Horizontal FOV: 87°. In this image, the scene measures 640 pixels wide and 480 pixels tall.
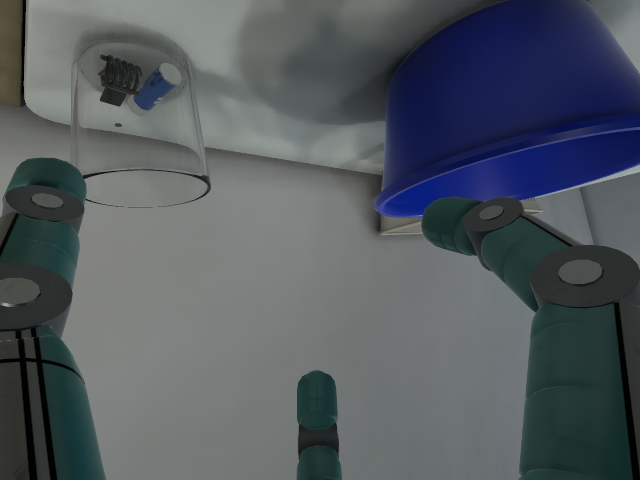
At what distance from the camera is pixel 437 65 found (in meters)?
0.235

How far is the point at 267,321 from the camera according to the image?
396 mm

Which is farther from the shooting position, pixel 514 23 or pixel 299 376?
pixel 299 376

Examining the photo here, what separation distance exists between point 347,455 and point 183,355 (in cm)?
25.7

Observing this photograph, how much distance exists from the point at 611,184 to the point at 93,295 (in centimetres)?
207.4

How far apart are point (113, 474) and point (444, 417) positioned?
1.661ft

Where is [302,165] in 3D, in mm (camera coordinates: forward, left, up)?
(482, 25, 105)

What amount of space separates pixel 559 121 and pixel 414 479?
0.530 m

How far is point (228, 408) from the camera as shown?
0.347 meters

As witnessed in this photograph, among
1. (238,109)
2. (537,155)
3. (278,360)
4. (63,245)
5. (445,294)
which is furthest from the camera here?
(445,294)

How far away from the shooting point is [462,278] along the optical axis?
72.5 centimetres

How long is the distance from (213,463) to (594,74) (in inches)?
16.79

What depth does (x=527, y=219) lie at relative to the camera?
0.089 metres

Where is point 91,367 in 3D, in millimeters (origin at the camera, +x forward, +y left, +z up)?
(280, 188, -105)

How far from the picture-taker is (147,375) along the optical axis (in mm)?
306

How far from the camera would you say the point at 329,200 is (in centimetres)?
50.4

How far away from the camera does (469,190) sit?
1.254 ft

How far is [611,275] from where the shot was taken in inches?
2.50

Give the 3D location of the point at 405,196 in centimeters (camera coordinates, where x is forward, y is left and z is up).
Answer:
(36.0, -9.0, 4.6)

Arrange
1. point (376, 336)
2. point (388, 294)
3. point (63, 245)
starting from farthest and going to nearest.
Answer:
1. point (388, 294)
2. point (376, 336)
3. point (63, 245)

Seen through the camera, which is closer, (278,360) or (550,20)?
(550,20)

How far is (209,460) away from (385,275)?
13.74 inches

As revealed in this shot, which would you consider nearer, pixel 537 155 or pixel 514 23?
pixel 514 23
